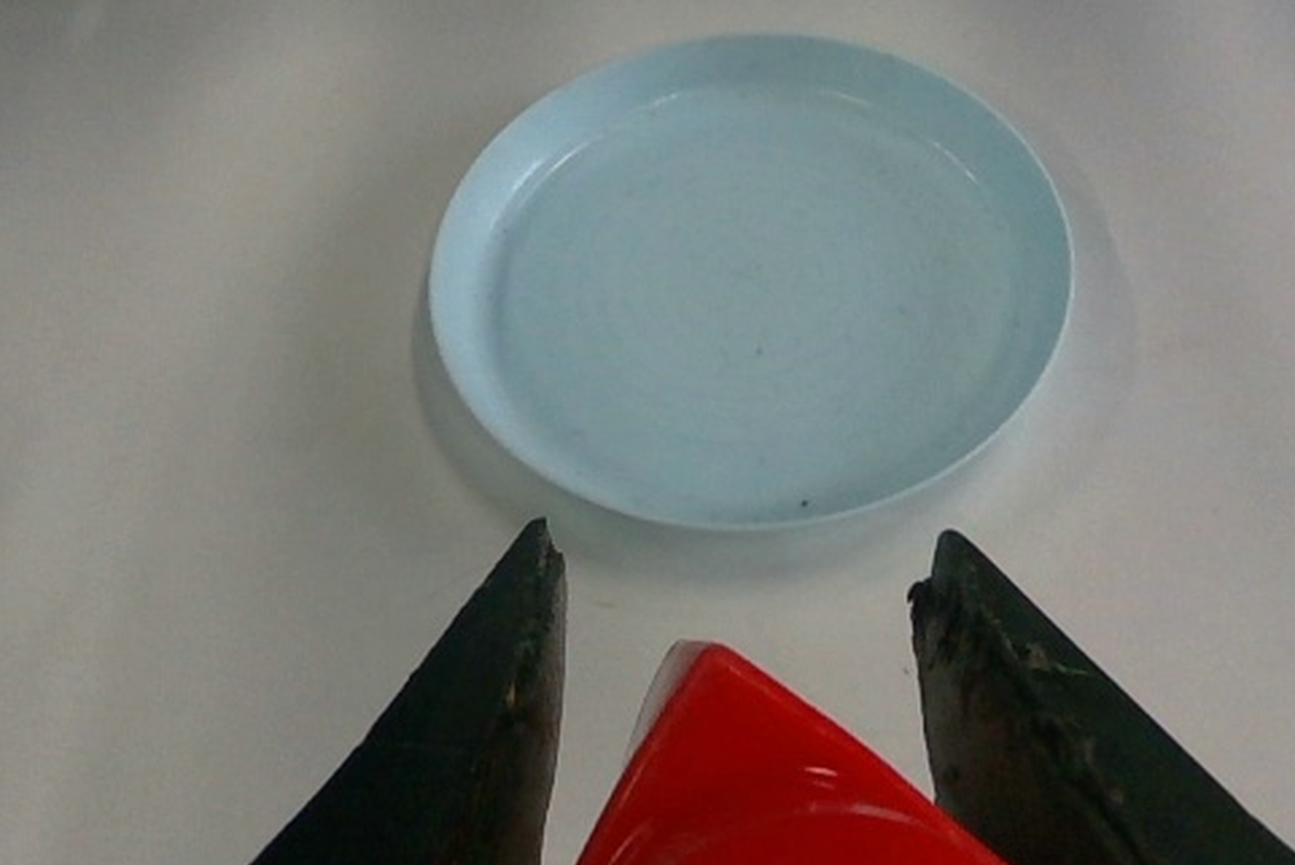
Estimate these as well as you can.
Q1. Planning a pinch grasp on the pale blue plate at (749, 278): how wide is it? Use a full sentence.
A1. The breadth of the pale blue plate at (749, 278) is about 19 cm.

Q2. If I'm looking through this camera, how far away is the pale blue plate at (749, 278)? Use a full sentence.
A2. Seen from the camera, the pale blue plate at (749, 278) lies at a depth of 33 cm.

